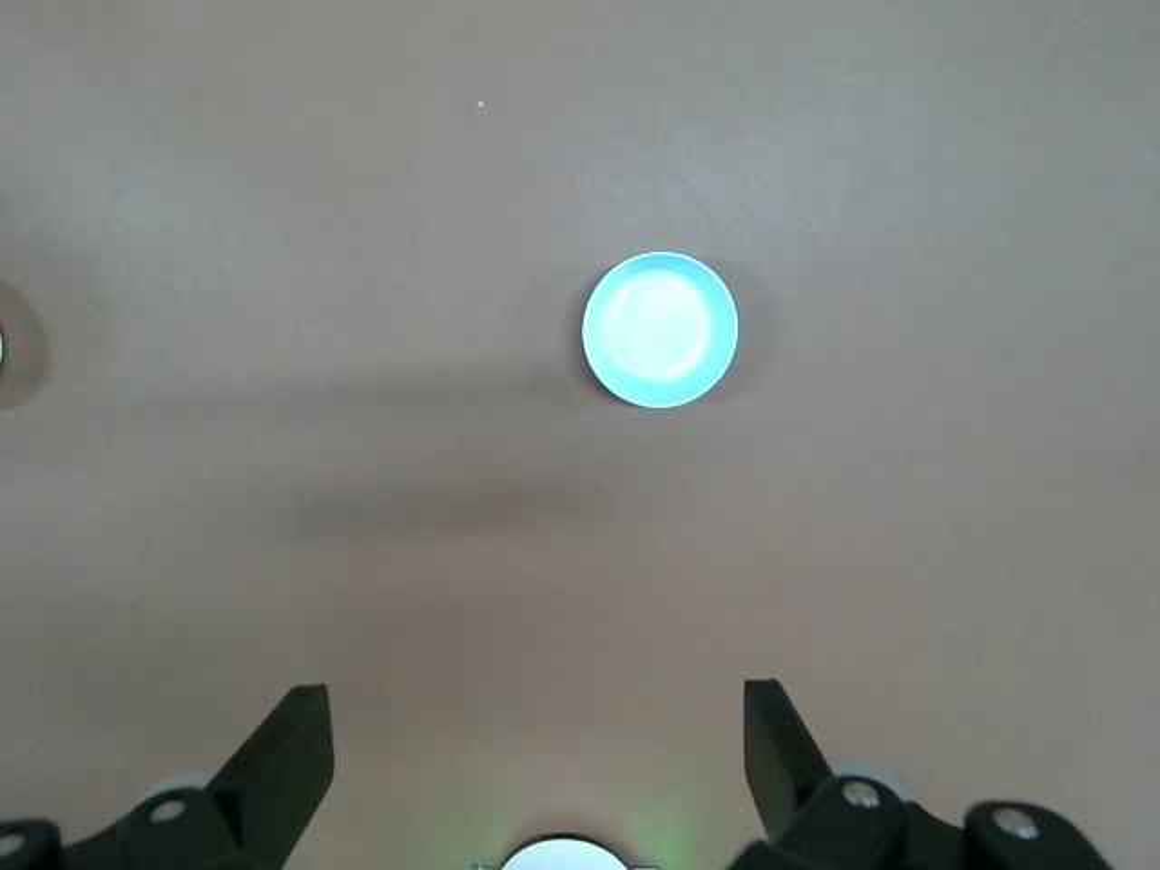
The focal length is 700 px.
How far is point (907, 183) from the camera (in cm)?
55.2
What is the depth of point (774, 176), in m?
0.556
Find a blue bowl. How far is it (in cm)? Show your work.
Position in the image: (662, 312)
Edge pixels: (582, 329), (736, 329)
Apparent span = 736 - 582 = 154 px
Actual span ~ 12.4 cm
Depth = focal length * actual span / apparent span = 700 * 12.4 / 154 = 56.4 cm
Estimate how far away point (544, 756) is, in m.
0.692
